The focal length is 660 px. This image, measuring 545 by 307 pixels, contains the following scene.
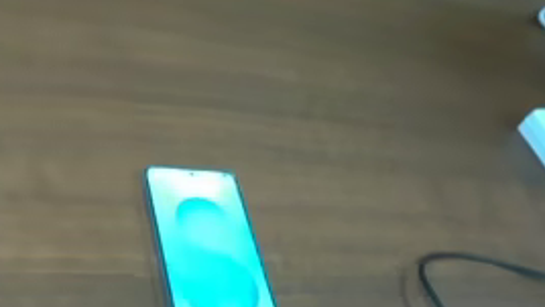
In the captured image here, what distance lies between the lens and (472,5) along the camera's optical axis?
91.0cm

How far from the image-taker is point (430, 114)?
672mm

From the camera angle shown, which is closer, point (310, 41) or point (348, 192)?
point (348, 192)

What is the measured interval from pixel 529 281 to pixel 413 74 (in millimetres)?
244

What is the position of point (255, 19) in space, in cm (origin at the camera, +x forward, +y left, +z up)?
(66.2, 1.9, 13.1)

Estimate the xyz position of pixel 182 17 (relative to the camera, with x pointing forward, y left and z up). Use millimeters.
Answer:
(608, 84, 125)

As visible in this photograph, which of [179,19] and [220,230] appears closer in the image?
[220,230]

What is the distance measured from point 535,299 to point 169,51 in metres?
0.35

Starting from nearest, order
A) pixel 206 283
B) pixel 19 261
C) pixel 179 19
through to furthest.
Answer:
1. pixel 19 261
2. pixel 206 283
3. pixel 179 19

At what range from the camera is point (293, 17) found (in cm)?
69.4

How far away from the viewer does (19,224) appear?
37.7 cm

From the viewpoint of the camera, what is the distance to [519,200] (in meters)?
0.64

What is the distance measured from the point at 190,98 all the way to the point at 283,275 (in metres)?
0.17

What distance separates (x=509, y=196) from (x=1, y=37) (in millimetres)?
457

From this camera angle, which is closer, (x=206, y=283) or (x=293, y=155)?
(x=206, y=283)

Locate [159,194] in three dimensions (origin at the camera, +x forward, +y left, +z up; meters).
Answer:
(0.437, 0.076, -0.027)

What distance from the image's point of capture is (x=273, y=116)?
0.56 m

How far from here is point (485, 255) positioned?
558mm

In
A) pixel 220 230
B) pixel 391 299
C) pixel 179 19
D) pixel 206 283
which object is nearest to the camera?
pixel 206 283

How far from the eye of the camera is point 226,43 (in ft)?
2.00

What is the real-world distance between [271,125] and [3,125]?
22.1cm

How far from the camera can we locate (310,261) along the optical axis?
18.41 inches

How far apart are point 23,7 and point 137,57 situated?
4.08 inches
